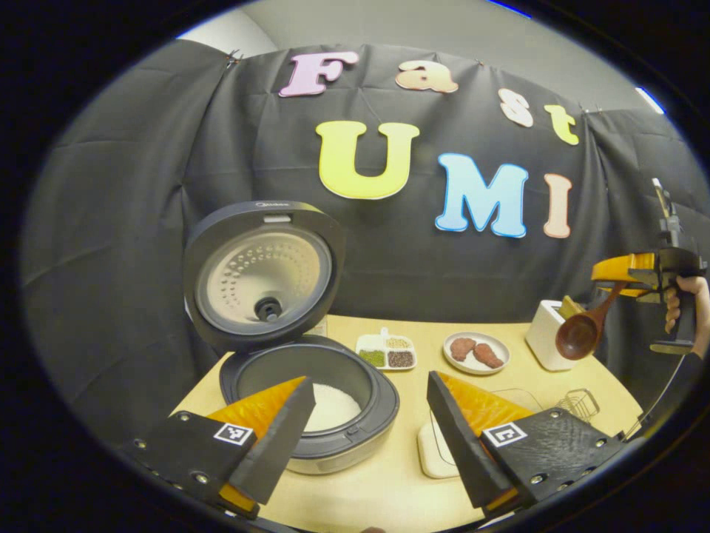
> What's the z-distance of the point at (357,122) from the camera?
roughly 0.707 m
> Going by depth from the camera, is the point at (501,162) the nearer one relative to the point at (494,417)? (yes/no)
no
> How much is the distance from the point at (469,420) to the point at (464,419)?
roughly 0.002 m
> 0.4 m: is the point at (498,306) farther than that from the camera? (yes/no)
yes
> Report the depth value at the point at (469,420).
roughly 0.073 m
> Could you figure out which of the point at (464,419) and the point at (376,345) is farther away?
the point at (376,345)
